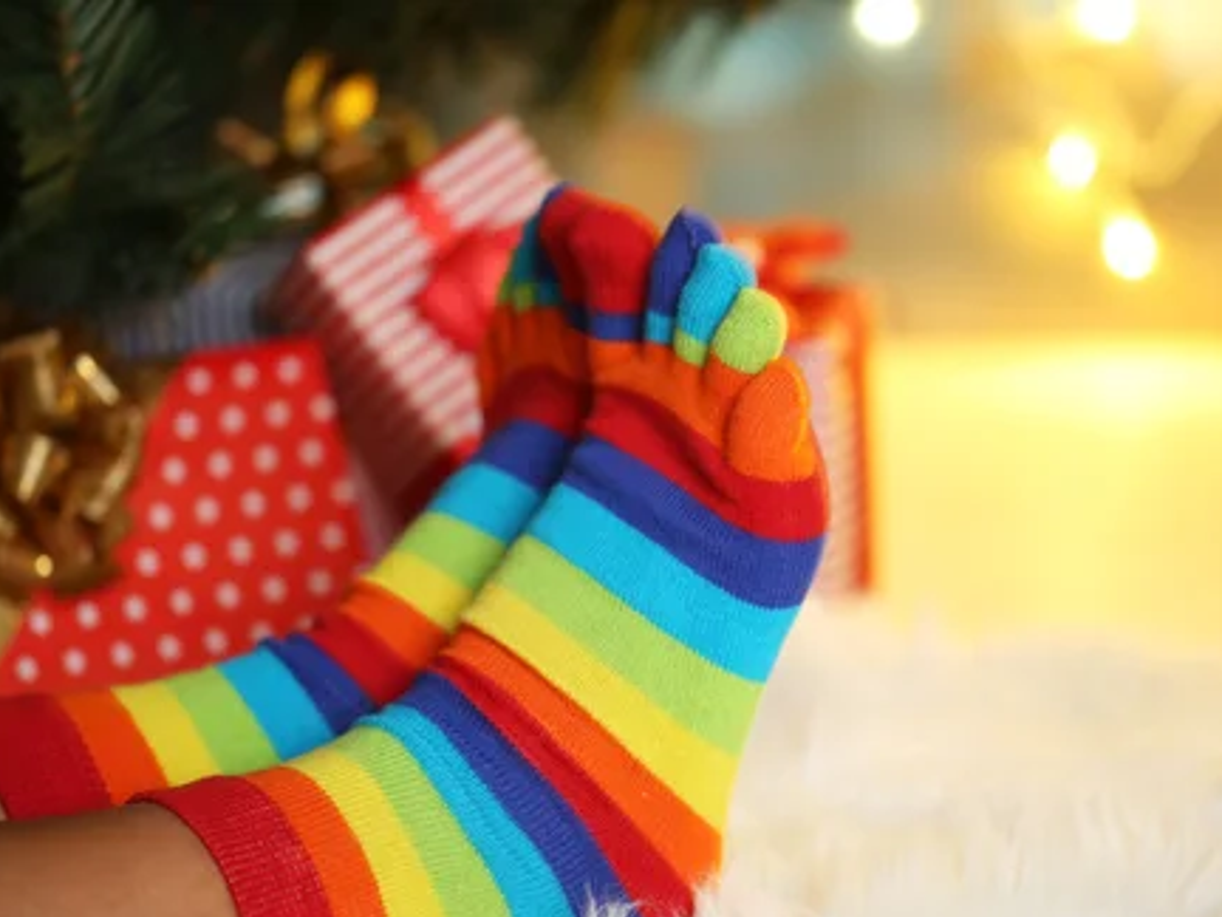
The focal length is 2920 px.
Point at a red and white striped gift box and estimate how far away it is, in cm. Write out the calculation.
Location: (417, 312)
Endpoints: (371, 550), (485, 125)
Span in the image = √((485 - 371)² + (550 - 125)²) = 440 px
Actual span ≈ 19.0 cm
Distance from the camera = focal length × actual span / span in the image = 2920 × 19.0 / 440 = 126.1 cm
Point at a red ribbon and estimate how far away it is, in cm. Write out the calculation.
Location: (459, 270)
Endpoints: (420, 185), (473, 352)
Span in the image = √((473 - 420)² + (352 - 185)²) = 175 px
Actual span ≈ 7.4 cm
Distance from the camera = focal length × actual span / span in the image = 2920 × 7.4 / 175 = 123.5 cm
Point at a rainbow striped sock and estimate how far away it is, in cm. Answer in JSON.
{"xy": [564, 666], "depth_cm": 93.3}
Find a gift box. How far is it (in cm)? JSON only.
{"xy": [128, 513], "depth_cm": 119.5}
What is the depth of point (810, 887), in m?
0.951
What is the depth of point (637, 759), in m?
0.926
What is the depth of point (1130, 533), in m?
1.570
